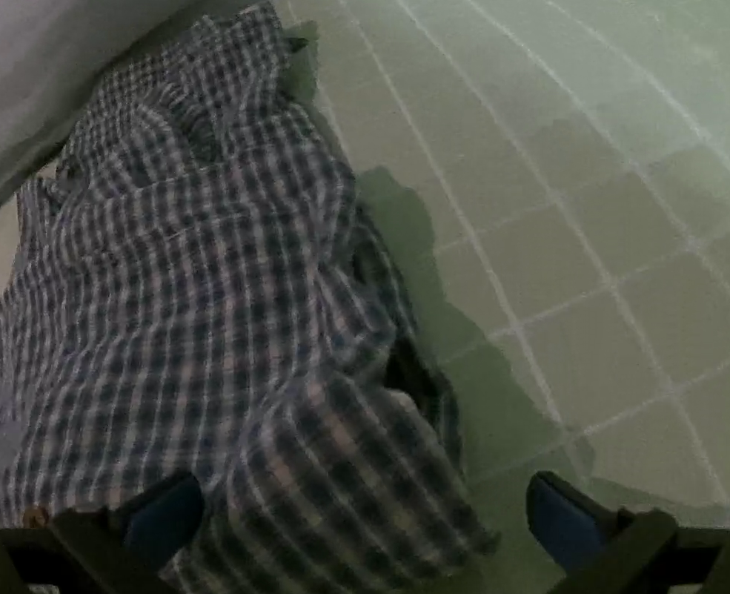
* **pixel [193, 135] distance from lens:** 31.8 cm
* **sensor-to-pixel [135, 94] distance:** 41.2 cm
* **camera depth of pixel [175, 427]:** 18.8 cm
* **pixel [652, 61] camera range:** 22.5 cm
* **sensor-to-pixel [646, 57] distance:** 22.8 cm
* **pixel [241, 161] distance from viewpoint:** 26.0 cm
